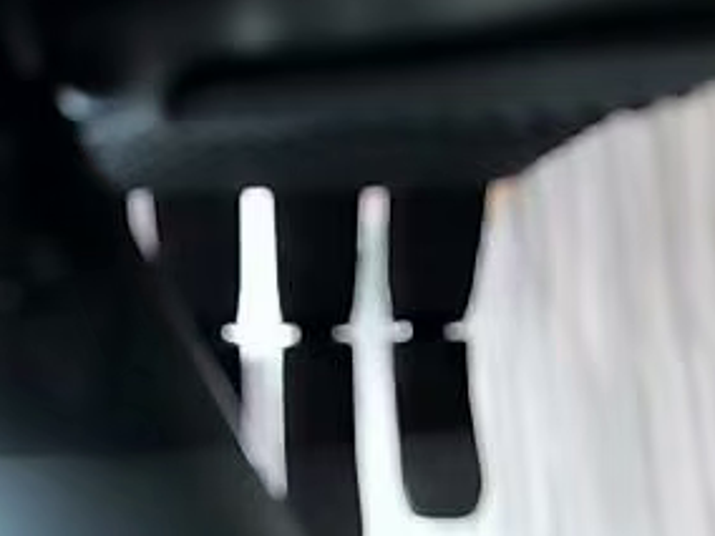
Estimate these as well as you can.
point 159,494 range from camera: 2.7 in
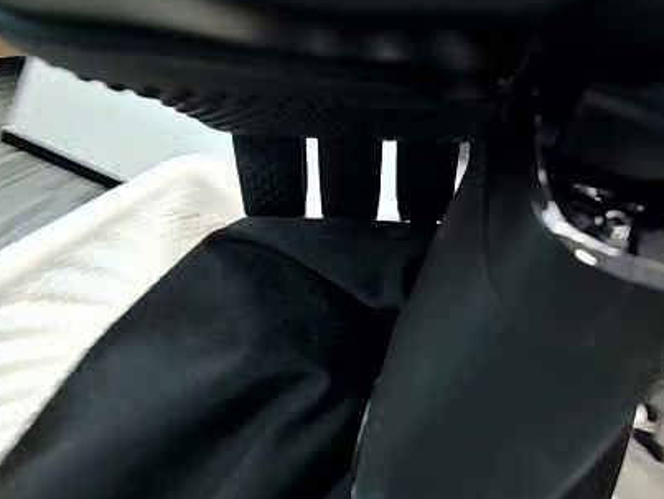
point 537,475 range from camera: 2.7 in
